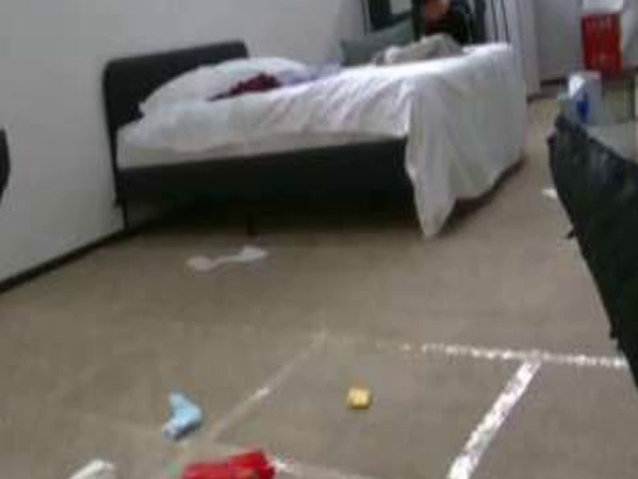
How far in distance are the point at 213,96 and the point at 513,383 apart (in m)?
2.568

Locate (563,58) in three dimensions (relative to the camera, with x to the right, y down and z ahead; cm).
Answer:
(235.5, -134.8, 677.7)

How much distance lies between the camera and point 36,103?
3.445 m

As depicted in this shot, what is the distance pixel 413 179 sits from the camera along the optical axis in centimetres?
284.5

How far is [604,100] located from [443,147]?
3.692 feet

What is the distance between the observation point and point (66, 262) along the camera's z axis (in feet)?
11.798

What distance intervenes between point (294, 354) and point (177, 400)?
15.80 inches

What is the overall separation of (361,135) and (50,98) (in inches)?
69.63

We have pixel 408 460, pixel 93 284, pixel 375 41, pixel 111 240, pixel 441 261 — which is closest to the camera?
pixel 408 460

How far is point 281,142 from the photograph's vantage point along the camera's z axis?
322.1 cm

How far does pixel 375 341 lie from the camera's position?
2.038 meters

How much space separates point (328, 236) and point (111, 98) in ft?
5.114

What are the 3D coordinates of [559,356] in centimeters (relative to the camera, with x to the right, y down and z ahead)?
(58.3, 20.9, 176.7)

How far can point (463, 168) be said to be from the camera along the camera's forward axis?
3.046 m

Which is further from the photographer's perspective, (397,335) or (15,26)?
(15,26)

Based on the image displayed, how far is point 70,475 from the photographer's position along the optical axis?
1.573 metres

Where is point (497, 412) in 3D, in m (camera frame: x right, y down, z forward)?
(0.385, 0.280, 1.568)

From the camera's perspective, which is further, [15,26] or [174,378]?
[15,26]

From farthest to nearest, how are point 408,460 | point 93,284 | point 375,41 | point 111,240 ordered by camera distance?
point 375,41 > point 111,240 > point 93,284 > point 408,460

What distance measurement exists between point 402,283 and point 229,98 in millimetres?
1499

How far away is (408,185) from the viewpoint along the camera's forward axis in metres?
2.960

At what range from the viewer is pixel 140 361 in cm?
216.3

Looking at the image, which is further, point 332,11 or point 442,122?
point 332,11
